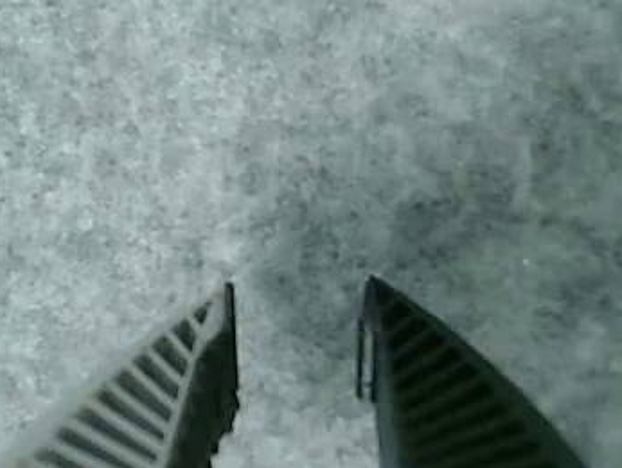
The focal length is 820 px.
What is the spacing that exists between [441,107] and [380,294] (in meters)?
0.028

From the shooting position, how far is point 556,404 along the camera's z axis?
0.378ft

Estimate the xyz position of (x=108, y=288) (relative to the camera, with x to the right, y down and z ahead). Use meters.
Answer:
(-0.032, 0.009, 0.131)

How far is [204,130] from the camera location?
0.409ft

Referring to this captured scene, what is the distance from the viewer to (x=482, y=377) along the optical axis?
0.321 ft

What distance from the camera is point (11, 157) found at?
135 millimetres

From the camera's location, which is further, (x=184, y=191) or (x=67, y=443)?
(x=184, y=191)

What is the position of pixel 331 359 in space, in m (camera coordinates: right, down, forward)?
(0.003, 0.019, 0.122)

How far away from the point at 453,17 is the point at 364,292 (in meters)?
0.041

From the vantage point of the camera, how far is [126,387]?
102mm

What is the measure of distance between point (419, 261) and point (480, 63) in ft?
0.096

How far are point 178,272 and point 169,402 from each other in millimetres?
32

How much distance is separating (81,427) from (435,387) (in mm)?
42

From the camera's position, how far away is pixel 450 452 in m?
0.092

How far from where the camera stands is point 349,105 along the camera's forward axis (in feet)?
0.387

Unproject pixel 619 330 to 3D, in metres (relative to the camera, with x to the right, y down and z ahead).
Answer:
(0.042, 0.013, 0.112)

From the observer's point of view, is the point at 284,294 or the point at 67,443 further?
the point at 284,294

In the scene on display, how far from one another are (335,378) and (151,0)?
0.064m

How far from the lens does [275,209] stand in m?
0.123

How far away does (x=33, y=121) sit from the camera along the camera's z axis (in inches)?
5.25

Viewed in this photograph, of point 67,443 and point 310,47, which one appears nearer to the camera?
point 67,443
